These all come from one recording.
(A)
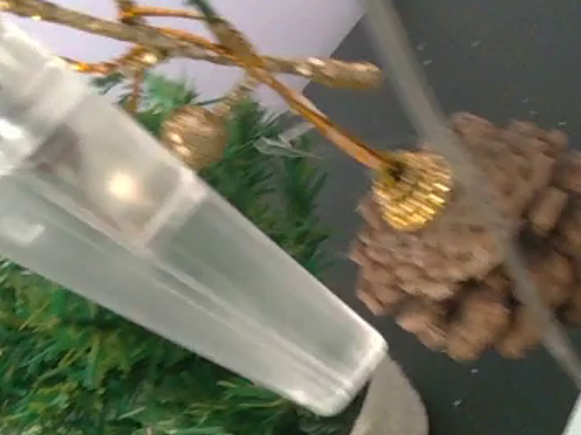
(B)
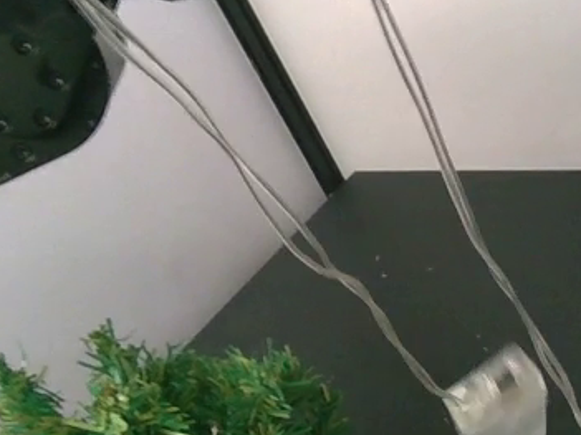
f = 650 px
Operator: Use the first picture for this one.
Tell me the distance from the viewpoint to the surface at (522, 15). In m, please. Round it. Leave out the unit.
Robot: 0.60
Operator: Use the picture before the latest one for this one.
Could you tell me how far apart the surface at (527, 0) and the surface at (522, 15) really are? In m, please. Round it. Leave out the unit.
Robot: 0.02
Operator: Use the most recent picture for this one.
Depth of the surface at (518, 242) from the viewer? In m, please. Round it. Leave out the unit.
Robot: 0.67
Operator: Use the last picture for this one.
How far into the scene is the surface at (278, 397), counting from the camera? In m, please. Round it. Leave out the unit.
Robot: 0.31
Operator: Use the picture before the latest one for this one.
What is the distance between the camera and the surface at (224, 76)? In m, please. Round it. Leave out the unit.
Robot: 0.86
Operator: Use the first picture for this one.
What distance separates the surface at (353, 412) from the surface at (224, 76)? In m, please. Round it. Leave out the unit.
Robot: 0.61
